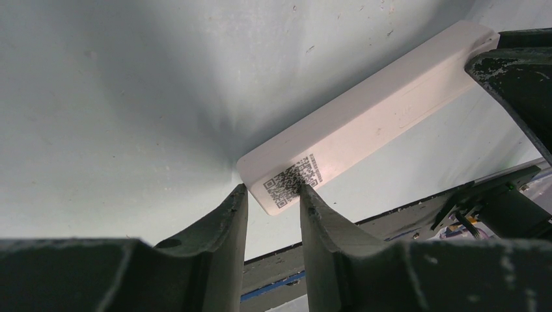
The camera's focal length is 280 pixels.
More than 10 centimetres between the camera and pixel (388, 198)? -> Yes.
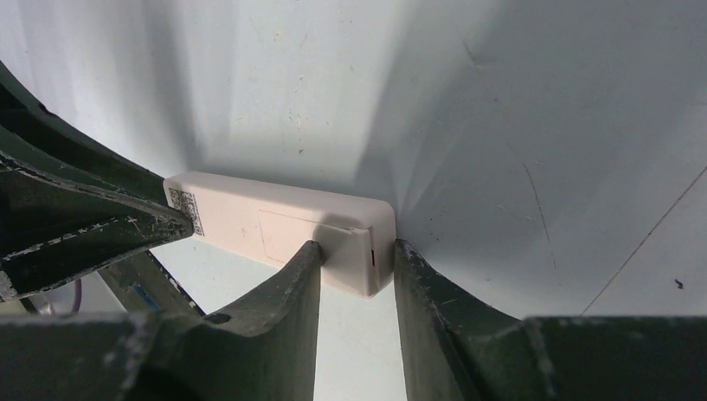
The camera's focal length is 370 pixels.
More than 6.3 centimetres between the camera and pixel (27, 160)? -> Yes.
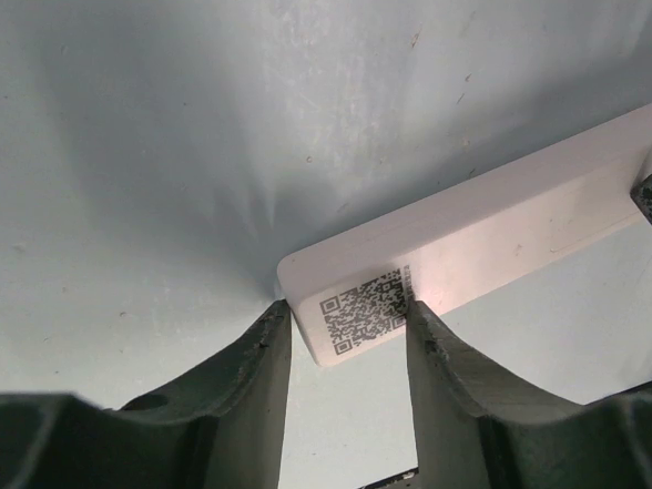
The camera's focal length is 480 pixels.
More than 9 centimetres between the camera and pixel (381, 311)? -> Yes.
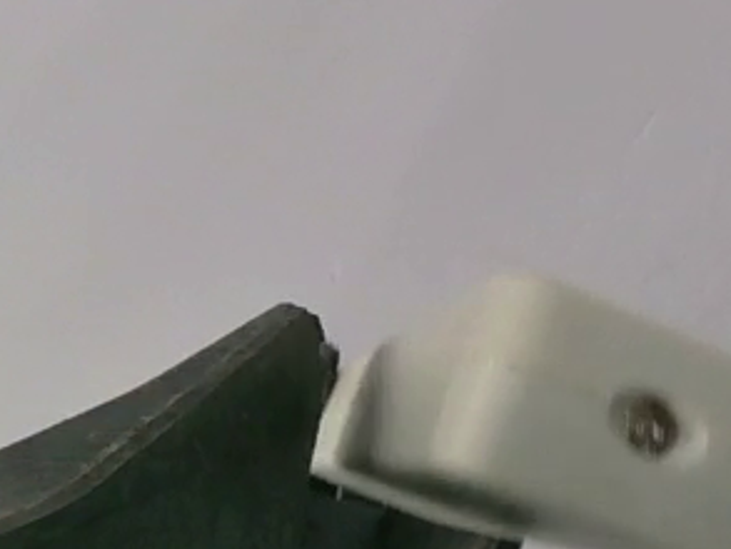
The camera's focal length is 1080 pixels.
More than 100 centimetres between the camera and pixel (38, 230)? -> No.
